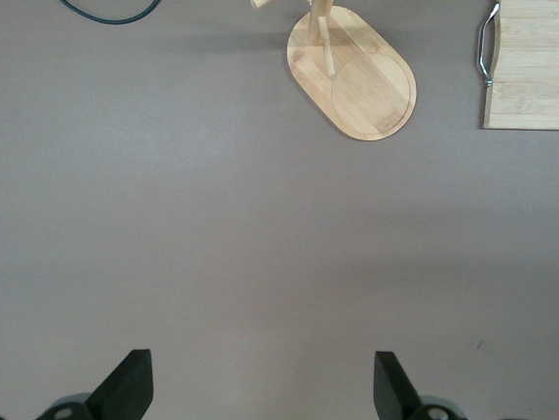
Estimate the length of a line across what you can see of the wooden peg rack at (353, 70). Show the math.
Actual size ≈ 21.7 cm
Edge pixels: (299, 22), (402, 125)
Size in pixels = √((402 − 299)² + (125 − 22)²) = 146 px
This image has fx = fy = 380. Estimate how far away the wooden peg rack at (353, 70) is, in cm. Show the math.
Depth = focal length × actual size / size in pixels = 380 × 21.7 / 146 = 56.5 cm
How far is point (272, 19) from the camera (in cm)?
56.2
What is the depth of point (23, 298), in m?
0.632
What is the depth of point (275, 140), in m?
0.589
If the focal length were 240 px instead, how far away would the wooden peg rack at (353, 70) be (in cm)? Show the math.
Depth = focal length × actual size / size in pixels = 240 × 21.7 / 146 = 35.7 cm
